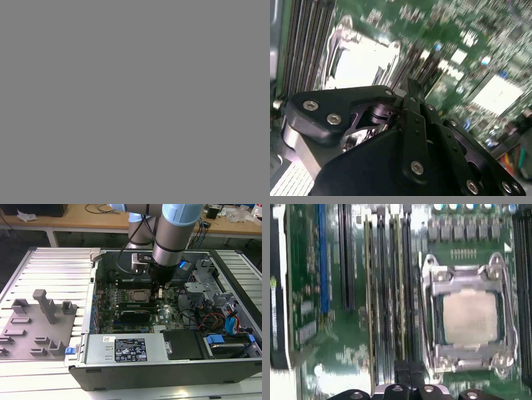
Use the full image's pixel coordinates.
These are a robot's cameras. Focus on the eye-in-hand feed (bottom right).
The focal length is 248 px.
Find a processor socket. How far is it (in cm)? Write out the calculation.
Pixel: (469, 318)
Endpoints: (467, 266), (470, 369)
Size in the image = sqrt((470 - 467)^2 + (369 - 266)^2) = 103 px
True size: about 8.4 cm
Depth = focal length * true size / size in the image = 248 * 8.4 / 103 = 20.2 cm
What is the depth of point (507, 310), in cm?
20.4
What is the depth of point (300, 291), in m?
0.142
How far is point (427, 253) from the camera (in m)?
0.202
